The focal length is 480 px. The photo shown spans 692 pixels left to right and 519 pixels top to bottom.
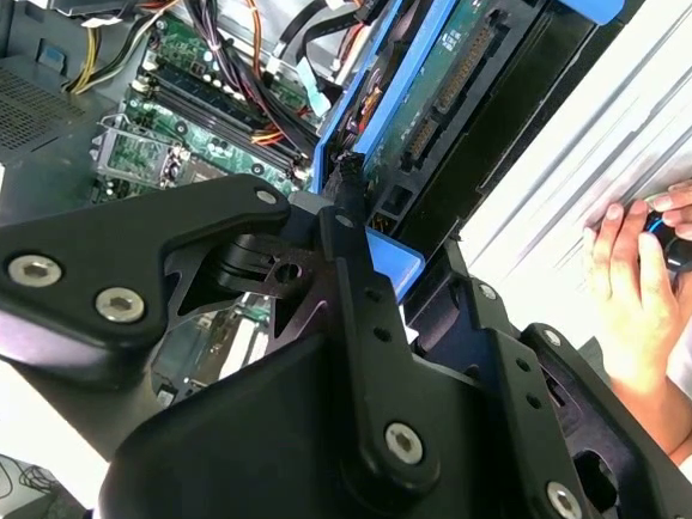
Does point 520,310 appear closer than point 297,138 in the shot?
No

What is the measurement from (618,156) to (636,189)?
41mm

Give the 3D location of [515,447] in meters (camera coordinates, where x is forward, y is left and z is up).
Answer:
(0.073, -0.026, -0.029)

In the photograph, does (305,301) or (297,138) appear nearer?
(305,301)

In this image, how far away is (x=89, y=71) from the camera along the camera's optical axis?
1.236 feet

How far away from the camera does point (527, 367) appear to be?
9.3 centimetres

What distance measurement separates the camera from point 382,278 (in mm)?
99

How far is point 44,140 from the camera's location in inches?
13.04

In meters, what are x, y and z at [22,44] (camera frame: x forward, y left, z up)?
(0.396, 0.274, 0.182)

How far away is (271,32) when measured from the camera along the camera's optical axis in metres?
0.39

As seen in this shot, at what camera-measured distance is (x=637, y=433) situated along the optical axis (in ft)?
0.31

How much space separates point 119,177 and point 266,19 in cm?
19.6

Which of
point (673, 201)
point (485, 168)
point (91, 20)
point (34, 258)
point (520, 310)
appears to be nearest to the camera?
point (34, 258)

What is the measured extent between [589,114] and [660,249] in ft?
0.43

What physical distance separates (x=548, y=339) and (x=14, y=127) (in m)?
0.37

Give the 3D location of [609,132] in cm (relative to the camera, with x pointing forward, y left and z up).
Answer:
(41.1, -23.3, 11.3)

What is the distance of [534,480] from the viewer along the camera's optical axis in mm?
69

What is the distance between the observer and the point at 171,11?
1.222ft

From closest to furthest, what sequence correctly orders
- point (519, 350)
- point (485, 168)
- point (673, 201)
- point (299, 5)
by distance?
point (519, 350), point (485, 168), point (299, 5), point (673, 201)

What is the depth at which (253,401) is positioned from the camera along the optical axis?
2.64 inches

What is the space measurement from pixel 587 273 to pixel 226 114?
37.6cm

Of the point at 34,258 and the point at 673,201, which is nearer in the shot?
the point at 34,258

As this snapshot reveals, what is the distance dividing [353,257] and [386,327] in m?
0.02
